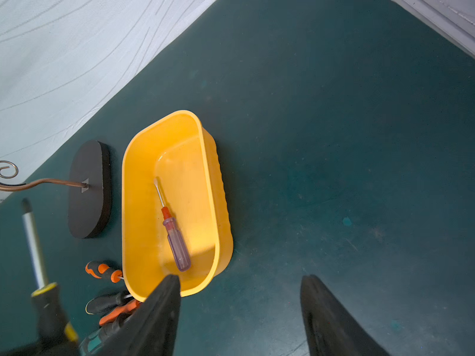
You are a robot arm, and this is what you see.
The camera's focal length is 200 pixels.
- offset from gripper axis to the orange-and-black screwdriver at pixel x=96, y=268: 261 mm to the left; 232 mm down
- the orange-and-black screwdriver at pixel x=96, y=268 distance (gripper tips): 404 mm
